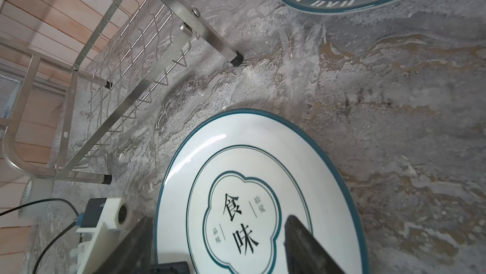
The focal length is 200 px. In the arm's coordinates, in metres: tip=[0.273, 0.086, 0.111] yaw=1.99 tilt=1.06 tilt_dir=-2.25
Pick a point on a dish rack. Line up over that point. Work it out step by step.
Dish rack: at (132, 67)
Going straight down, the gripper lands at: (293, 218)
Gap right in the image: about -0.310 m
Gap up in the image: about 0.276 m
Image right, in the arm's axes = (cos(yaw), sin(yaw)) = (cos(1.99), sin(1.99)) = (-0.407, 0.913)
Image up, in the arm's axes = (-sin(yaw), cos(yaw)) = (-0.913, -0.407)
Move = gap right * image right + gap up * image up = -0.310 * (-0.407, 0.913) + 0.276 * (-0.913, -0.407) = (-0.126, -0.395) m
Target = tip + move = (0.273, 0.086) + (-0.126, -0.395) = (0.147, -0.309) m
Distance to move = sqrt((-0.126)^2 + (-0.395)^2) = 0.415 m
Lined up before the move (within 0.02 m)? 0.415 >= 0.02, so no
